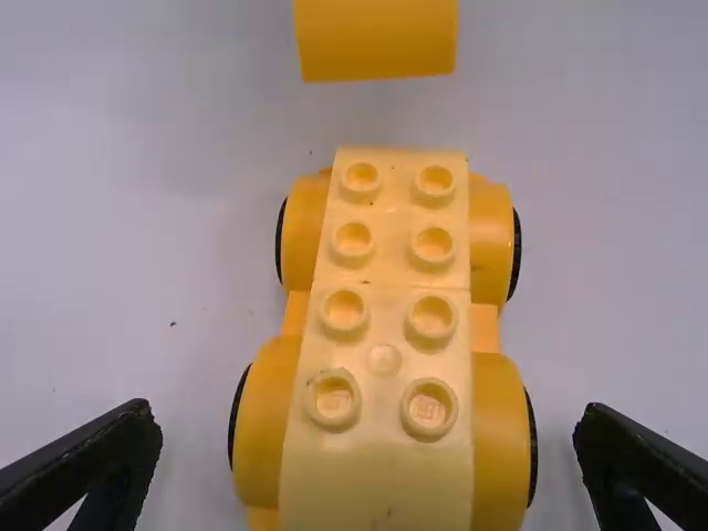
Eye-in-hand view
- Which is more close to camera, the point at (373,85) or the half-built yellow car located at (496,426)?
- Comparing how far the point at (373,85) and the half-built yellow car located at (496,426) are from the camera, the nearer is the half-built yellow car located at (496,426).
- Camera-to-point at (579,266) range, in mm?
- The point at (579,266) sits 130 mm from the camera.
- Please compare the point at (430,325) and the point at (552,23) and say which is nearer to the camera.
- Of the point at (430,325) and the point at (552,23), the lower depth value goes to the point at (430,325).
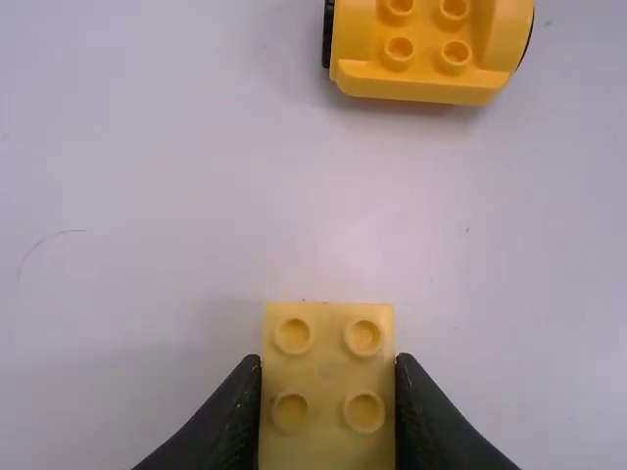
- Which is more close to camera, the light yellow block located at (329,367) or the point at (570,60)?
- Comparing how far the light yellow block located at (329,367) and the point at (570,60) are from the camera, the nearer is the light yellow block located at (329,367).
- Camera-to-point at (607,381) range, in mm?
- The point at (607,381) sits 111 mm from the camera.
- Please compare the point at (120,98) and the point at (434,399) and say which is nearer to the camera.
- Of the point at (120,98) and the point at (434,399), the lower depth value goes to the point at (434,399).
